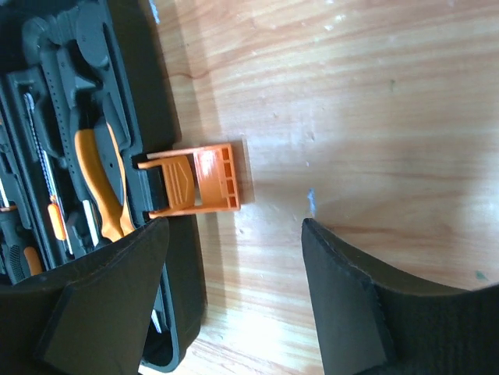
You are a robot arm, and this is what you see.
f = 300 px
What's the range from the camera to the orange latch?
(A) 98 millimeters
(B) 452 millimeters
(C) 163 millimeters
(D) 271 millimeters
-> C
What's the range from the camera to the tool case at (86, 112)?
(A) 396 millimeters
(B) 190 millimeters
-> B
gripper axis vs the tool case: inside 40 millimeters?
(A) No
(B) Yes
-> A
side-to-side offset of the orange latch from fingertips
-> 11 millimeters left
